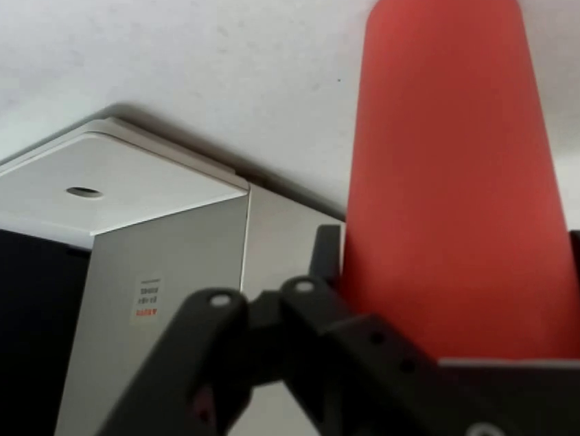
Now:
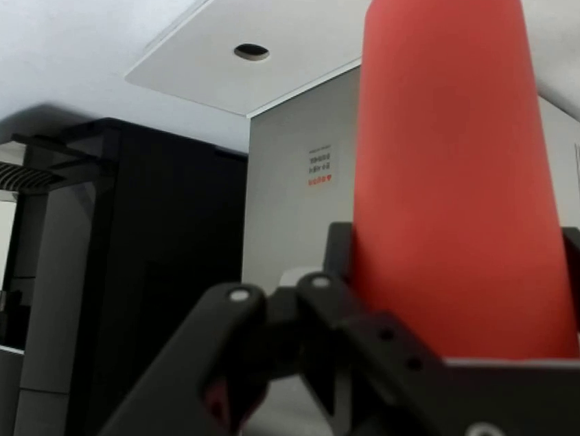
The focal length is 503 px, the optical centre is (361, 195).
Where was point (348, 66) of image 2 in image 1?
[184, 207]
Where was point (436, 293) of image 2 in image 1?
moved
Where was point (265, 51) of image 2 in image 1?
[98, 192]
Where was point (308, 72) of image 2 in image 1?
[145, 209]
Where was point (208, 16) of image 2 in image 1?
[34, 167]
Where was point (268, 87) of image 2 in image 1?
[108, 215]
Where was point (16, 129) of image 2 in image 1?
out of view
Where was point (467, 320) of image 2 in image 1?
moved
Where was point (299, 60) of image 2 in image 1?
[134, 201]
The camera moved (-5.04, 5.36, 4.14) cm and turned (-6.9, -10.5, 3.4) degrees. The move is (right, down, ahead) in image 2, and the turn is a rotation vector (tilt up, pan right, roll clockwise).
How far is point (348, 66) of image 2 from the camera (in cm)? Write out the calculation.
Match in image 1: (184, 207)
Lens distortion: small
Without the rotation = (184, 207) rotated by (6.9, 10.5, -3.4) degrees = (281, 154)
Parallax in y = 154 - 66 = 88 px
Pixels from centre = 154 - 195 = -41 px
Depth = (focal length · move down - pixels from centre · move ahead) / parallax = (503 · 5.36 - (-41) · 4.14) / 88 = (2696.08 - (-169.74)) / 88 = 2865.82 / 88 = 32.6 cm
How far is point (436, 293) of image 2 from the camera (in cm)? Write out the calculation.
Match in image 1: it moved, so can't triangulate
Estimated depth ≈ 13.0 cm
